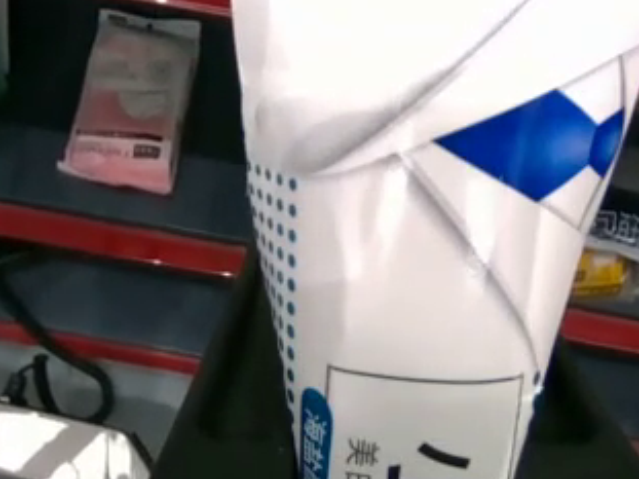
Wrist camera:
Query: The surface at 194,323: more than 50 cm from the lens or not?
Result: Yes
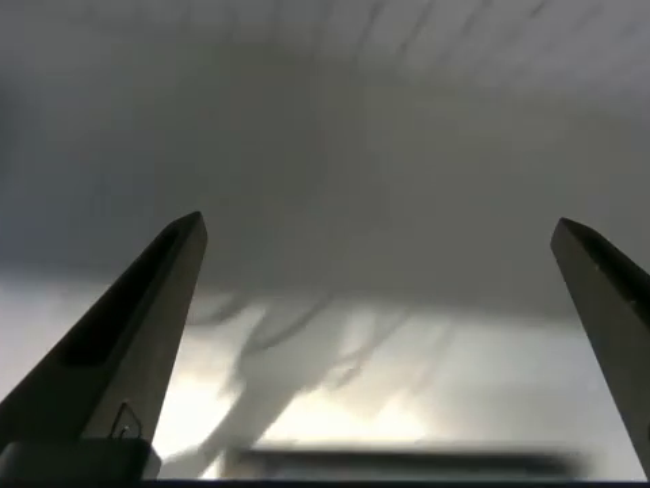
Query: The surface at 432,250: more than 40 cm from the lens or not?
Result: No
